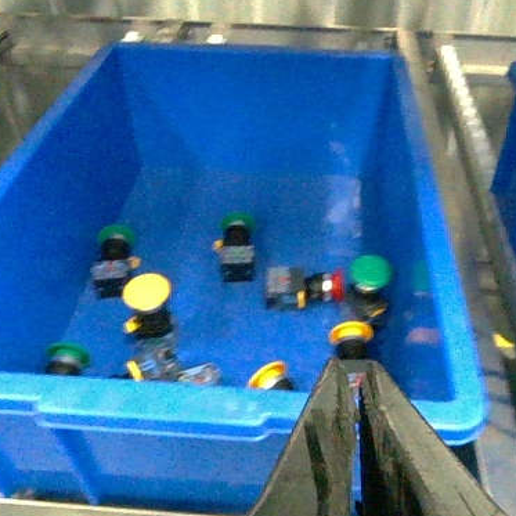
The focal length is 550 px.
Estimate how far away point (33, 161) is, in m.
0.478
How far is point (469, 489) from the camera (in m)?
0.069
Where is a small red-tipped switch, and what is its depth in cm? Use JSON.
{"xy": [307, 288], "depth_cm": 56.7}
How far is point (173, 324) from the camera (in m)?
0.529
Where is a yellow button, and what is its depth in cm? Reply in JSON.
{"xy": [145, 292], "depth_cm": 51.6}
